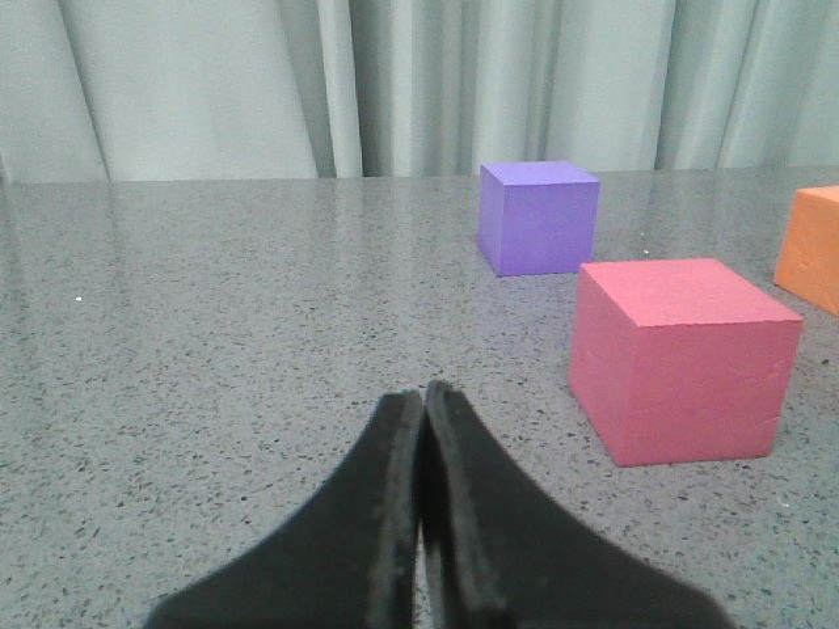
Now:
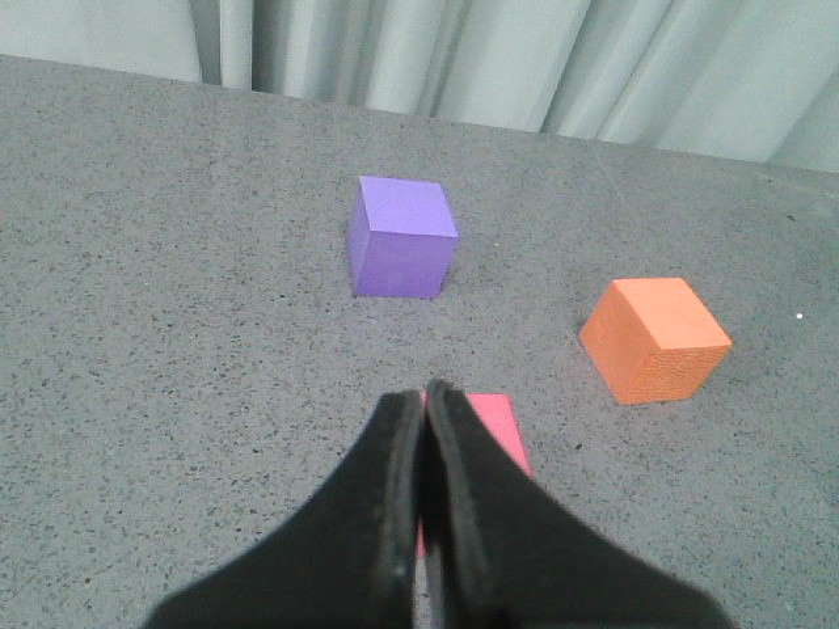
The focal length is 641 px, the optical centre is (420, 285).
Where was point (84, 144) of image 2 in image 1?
[219, 216]
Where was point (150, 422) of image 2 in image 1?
[300, 372]
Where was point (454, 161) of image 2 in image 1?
hidden
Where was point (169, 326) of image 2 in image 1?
[311, 309]
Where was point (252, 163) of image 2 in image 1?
[373, 211]
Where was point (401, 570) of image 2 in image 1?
on the gripper
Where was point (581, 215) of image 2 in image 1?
[728, 209]
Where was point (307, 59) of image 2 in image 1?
[411, 138]
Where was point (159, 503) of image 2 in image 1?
[319, 431]
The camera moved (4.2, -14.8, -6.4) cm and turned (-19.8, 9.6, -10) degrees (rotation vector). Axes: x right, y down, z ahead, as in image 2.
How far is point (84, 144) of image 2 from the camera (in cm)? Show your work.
Same point in image 1: (219, 216)
Lens distortion: small
Corrected for the turn = (219, 216) rotated by (19.8, -9.6, 10) degrees = (100, -95)
Parallax in y = -95 − 144 = -239 px
Pixels from centre = -95 − 285 = -380 px
Depth = (focal length × move down − pixels from centre × move ahead) ÷ parallax = (641 × (-14.8) − (-380) × (-6.4)) ÷ (-239) = (-9486.8 − 2432) ÷ (-239) = -11918.8 ÷ (-239) = 49.9 cm
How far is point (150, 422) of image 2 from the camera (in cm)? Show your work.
Same point in image 1: (300, 372)
Lens distortion: small
Corrected for the turn = (300, 372) rotated by (19.8, -9.6, 10) degrees = (186, 113)
Parallax in y = 113 − 422 = -309 px
Pixels from centre = 113 − 285 = -172 px
Depth = (focal length × move down − pixels from centre × move ahead) ÷ parallax = (641 × (-14.8) − (-172) × (-6.4)) ÷ (-309) = (-9486.8 − 1100.8) ÷ (-309) = -10587.6 ÷ (-309) = 34.3 cm
